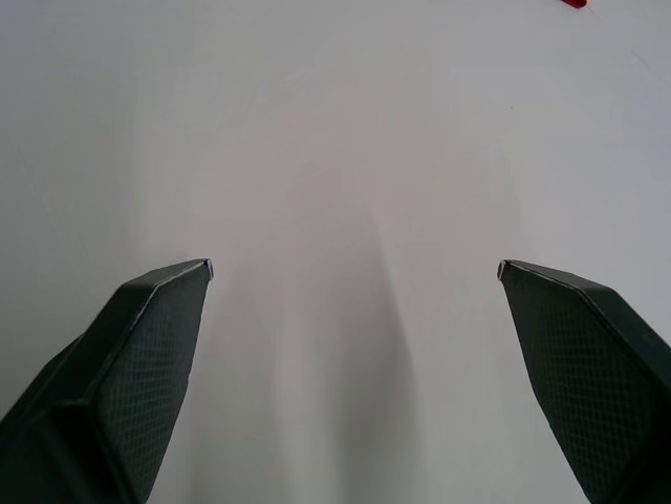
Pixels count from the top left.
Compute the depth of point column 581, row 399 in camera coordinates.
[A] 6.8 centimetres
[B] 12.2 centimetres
A
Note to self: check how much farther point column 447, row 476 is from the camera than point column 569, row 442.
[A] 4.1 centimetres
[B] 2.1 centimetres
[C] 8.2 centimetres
A
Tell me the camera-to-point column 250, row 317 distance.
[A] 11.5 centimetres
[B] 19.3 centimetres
A
